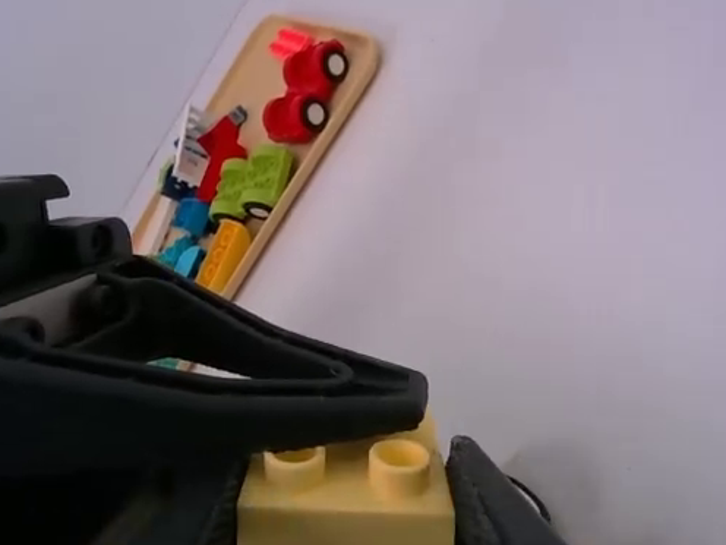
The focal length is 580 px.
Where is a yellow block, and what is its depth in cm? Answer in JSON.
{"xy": [346, 525], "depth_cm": 7.8}
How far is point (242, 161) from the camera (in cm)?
51.5
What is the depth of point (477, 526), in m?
0.071
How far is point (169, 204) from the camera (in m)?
0.637
